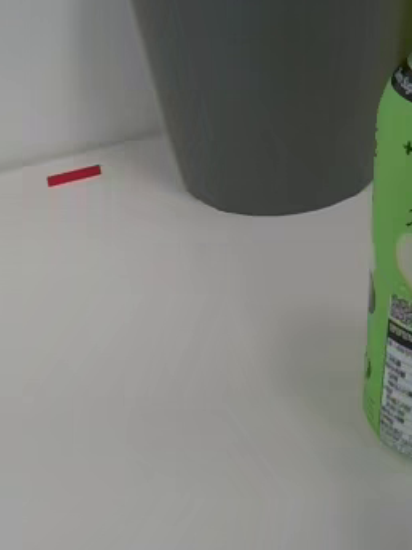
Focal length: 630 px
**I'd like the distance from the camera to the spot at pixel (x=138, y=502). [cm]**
About 27.0cm.

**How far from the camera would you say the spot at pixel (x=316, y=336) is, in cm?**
About 34.1cm.

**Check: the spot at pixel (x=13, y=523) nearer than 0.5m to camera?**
Yes.

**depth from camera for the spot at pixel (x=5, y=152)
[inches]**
About 21.4in.

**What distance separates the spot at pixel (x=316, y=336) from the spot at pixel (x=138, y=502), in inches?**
About 5.2in.

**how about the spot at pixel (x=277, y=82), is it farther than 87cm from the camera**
No.

